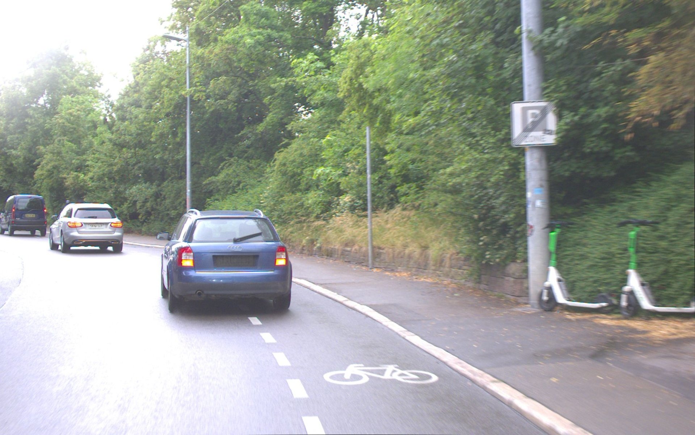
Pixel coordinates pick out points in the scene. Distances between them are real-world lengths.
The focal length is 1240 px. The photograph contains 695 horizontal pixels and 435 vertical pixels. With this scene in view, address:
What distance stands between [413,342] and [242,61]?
104 feet

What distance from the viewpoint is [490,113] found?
57.0 ft

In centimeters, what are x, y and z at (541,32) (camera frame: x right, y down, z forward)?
(259, -236, 1638)

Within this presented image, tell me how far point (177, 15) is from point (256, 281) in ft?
135

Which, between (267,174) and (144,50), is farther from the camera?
(144,50)

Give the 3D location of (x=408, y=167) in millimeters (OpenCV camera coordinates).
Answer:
(1316, -933, 25754)

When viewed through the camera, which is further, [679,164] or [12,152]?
[12,152]

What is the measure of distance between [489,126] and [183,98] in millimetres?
30223

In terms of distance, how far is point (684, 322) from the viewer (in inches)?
552

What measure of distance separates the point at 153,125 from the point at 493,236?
119 ft

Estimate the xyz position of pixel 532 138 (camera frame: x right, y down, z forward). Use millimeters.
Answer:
(2470, -981, 16365)

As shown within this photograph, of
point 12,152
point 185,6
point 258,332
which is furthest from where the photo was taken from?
point 12,152

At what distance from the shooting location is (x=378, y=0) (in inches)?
1590

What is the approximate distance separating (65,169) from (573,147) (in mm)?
50721

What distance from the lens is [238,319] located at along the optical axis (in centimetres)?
1655

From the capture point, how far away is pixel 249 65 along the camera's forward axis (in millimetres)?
41930

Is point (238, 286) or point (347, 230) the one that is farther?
point (347, 230)

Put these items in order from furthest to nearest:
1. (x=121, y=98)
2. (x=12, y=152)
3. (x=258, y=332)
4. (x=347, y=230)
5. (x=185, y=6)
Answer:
1. (x=12, y=152)
2. (x=121, y=98)
3. (x=185, y=6)
4. (x=347, y=230)
5. (x=258, y=332)

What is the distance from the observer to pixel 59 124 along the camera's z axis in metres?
64.9

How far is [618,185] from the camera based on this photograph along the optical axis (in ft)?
55.4

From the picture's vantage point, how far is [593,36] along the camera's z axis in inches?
643

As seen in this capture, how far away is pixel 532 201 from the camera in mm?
16906

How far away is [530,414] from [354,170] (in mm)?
23787
